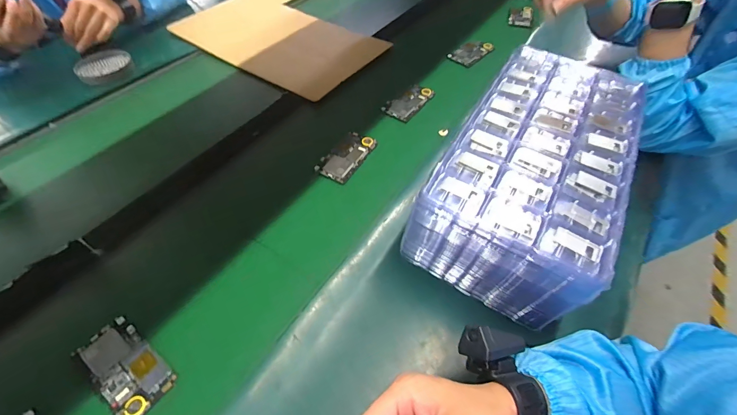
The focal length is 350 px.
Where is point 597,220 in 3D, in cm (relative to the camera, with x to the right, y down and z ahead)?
(25.3, 1.5, 38.2)

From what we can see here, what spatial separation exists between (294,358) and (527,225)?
0.994 ft

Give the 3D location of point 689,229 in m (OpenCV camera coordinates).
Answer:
(0.725, 0.050, 0.783)

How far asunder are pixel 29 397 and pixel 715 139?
104.8 cm

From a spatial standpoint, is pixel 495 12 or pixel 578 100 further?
pixel 495 12

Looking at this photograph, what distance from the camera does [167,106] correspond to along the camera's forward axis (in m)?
0.766

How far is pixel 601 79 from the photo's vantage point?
55.7cm

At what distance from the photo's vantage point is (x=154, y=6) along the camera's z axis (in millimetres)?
908

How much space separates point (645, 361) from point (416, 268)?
26.3cm

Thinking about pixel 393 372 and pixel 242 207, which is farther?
pixel 242 207

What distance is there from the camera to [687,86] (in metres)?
0.587

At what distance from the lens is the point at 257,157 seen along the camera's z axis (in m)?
0.654

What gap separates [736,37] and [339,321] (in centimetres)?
83.3

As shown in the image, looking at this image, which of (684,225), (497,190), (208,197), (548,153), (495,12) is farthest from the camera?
(495,12)

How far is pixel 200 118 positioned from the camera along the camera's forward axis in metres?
0.770

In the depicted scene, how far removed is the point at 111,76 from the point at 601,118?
38.42 inches

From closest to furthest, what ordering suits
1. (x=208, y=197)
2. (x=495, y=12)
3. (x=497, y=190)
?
(x=497, y=190) → (x=208, y=197) → (x=495, y=12)

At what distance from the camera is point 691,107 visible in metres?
0.538

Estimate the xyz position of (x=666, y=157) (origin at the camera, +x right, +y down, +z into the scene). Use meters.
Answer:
(0.553, -0.092, 0.643)

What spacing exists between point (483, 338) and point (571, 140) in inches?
11.53

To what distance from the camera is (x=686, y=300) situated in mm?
1244

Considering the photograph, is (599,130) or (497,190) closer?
(497,190)

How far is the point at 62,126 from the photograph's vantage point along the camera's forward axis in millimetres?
687
